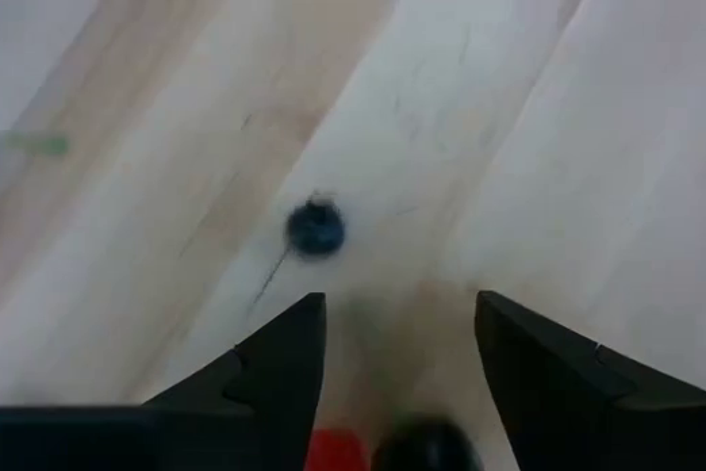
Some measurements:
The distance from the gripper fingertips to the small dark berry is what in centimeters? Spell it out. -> Three centimetres
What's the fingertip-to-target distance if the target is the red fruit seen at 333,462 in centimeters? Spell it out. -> Four centimetres
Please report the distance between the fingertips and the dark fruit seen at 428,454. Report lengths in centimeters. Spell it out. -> Three centimetres
